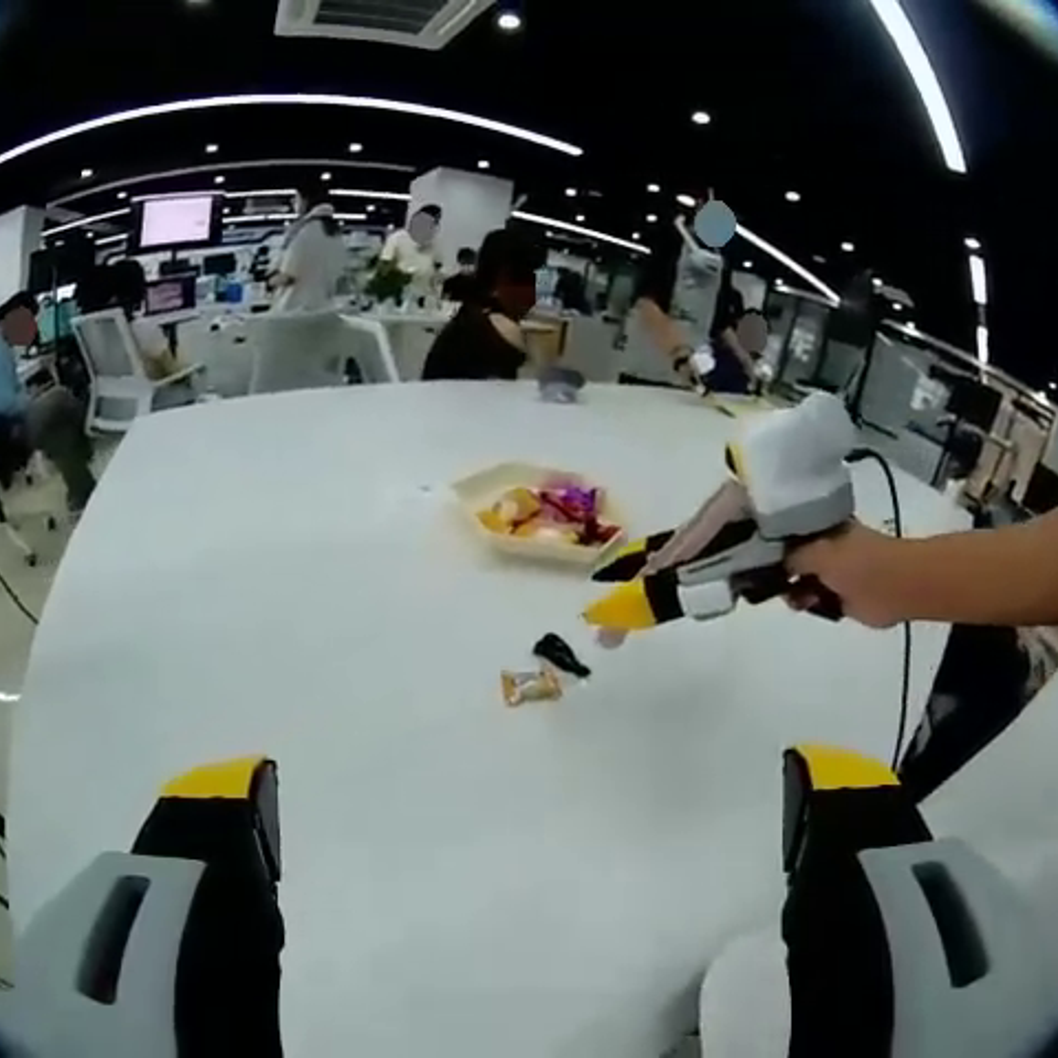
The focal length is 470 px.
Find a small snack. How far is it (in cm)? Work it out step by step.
Location: (536, 684)
Endpoints: (503, 689), (561, 685)
Span in the image = √((561 − 503)² + (689 − 685)²) = 58 px
Real span ≈ 4.2 cm
Distance = focal length × real span ÷ span in the image = 470 × 4.2 ÷ 58 = 34.0 cm
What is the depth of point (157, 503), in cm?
47.2
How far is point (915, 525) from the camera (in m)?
0.85
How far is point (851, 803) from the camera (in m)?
0.07
